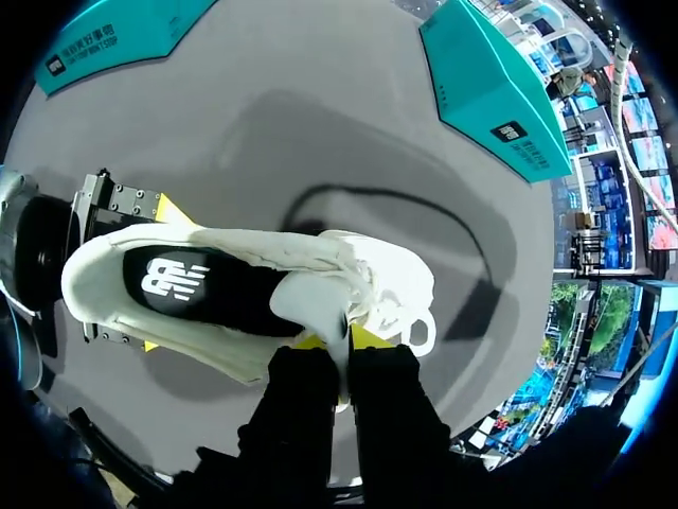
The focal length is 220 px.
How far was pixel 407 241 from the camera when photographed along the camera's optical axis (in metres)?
0.256

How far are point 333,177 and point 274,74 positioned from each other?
150mm

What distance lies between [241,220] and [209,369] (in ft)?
0.507

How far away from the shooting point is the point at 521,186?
39.6 cm

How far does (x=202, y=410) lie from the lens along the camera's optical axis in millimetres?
159

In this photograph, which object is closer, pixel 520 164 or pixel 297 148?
pixel 297 148

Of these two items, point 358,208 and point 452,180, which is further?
point 452,180

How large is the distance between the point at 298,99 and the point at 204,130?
10.7cm

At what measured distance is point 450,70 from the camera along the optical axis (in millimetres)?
250

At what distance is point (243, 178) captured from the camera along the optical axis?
19.0cm

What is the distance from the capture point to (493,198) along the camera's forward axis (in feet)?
1.099

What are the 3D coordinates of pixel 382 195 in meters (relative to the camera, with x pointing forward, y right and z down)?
(0.245, 0.043, -0.054)

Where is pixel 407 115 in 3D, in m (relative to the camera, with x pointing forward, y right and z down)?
(0.266, 0.088, -0.179)

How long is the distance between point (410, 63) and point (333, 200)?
299 mm

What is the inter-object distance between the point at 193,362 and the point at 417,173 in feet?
1.105

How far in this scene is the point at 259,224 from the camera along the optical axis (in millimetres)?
196

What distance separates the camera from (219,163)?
0.595 ft

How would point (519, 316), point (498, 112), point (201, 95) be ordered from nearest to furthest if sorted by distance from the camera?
1. point (201, 95)
2. point (498, 112)
3. point (519, 316)

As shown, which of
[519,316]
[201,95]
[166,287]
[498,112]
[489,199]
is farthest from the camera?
[519,316]

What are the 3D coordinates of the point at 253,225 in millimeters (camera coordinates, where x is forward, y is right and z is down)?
(194, -83, -17)

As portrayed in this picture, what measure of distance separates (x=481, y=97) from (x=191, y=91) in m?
0.360

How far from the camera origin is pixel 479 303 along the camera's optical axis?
0.312 meters

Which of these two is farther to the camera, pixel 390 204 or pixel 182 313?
pixel 390 204
